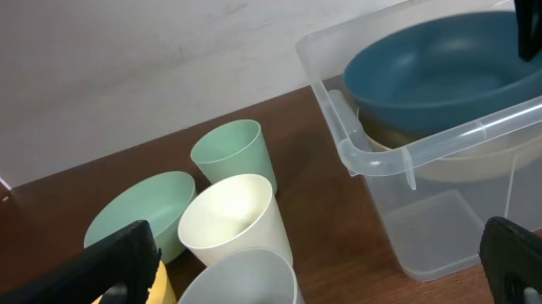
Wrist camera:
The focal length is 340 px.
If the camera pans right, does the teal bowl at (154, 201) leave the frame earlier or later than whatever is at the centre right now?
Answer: earlier
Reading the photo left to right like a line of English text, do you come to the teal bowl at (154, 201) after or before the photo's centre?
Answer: before
